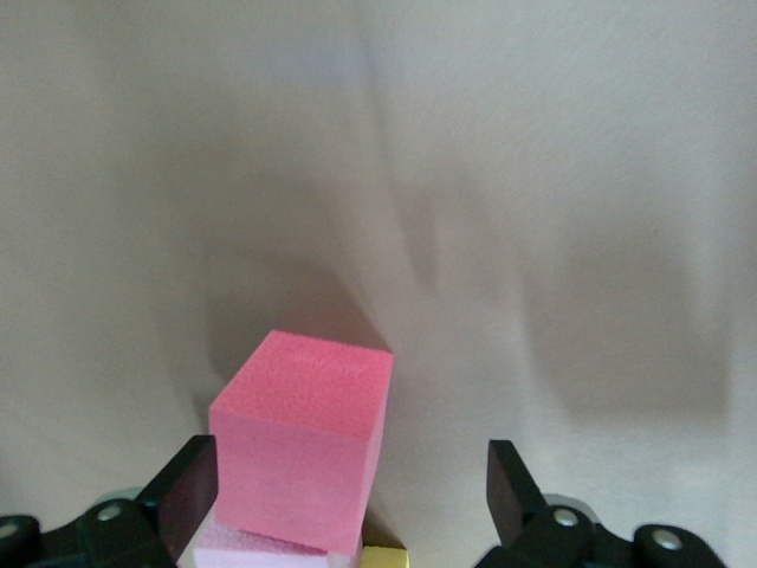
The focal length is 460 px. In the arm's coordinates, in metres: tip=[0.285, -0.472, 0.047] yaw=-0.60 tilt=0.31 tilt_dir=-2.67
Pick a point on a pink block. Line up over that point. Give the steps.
Pink block: at (304, 441)
Where the gripper would land: (353, 462)
Gap right in the picture ≈ -0.017 m
Gap up in the picture ≈ 0.008 m
Picture right, in the arm's axes = (cos(yaw), sin(yaw)) = (cos(-0.60), sin(-0.60)) = (0.825, -0.565)
Picture up, in the arm's axes = (-sin(yaw), cos(yaw)) = (0.565, 0.825)
Move = gap right × picture right + gap up × picture up = -0.017 × (0.825, -0.565) + 0.008 × (0.565, 0.825) = (-0.010, 0.016) m
Target = tip + move = (0.285, -0.472) + (-0.010, 0.016) = (0.275, -0.456) m
Length of the move = √((-0.010)² + 0.016²) = 0.019 m
Lined up to begin with (within 0.02 m)? 0.019 < 0.02, so yes
